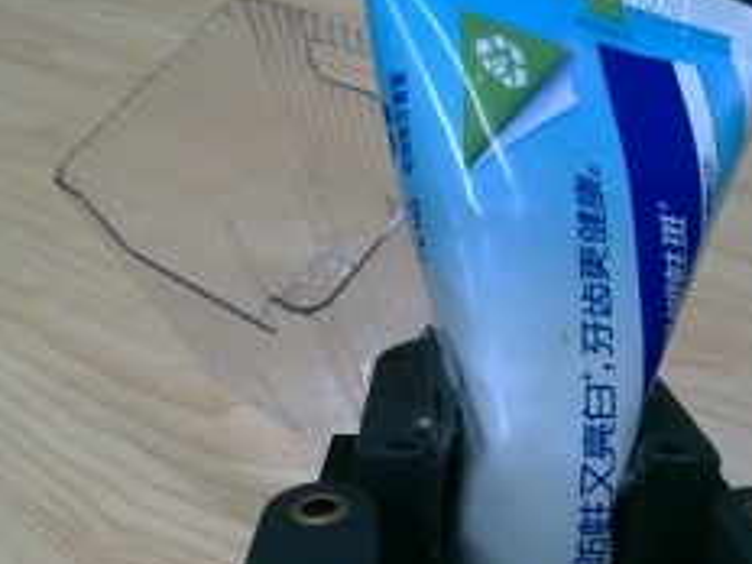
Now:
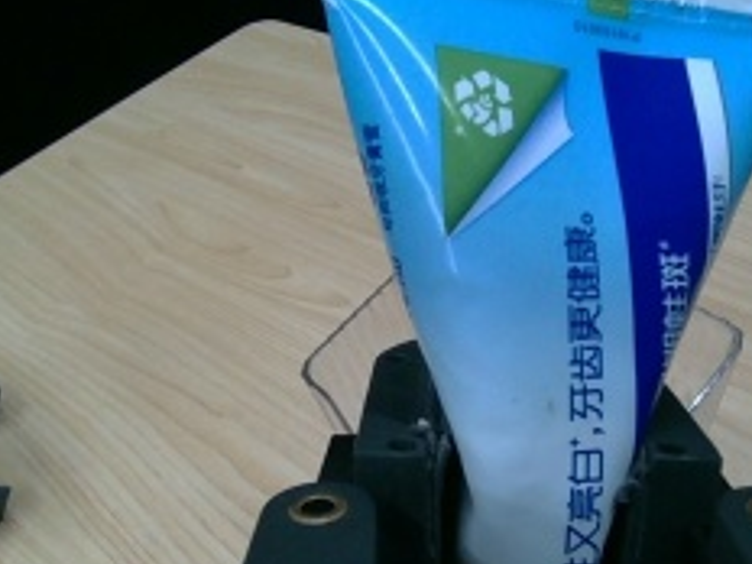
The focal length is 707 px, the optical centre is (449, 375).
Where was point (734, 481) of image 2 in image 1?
hidden
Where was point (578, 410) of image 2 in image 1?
moved
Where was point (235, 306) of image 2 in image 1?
[46, 187]
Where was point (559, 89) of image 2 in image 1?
moved
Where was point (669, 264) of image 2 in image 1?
moved
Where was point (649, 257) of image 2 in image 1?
moved
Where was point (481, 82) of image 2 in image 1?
moved
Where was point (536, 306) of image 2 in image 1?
moved
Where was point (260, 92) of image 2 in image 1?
out of view
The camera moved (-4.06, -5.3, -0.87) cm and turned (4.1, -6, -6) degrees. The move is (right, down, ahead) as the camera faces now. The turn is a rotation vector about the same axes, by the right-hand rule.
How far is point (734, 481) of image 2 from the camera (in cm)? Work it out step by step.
In image 1: hidden, so can't triangulate
Depth by eye ≈ 29.8 cm
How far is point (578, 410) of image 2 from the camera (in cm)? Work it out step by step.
In image 1: it moved, so can't triangulate
Depth by eye ≈ 7.2 cm
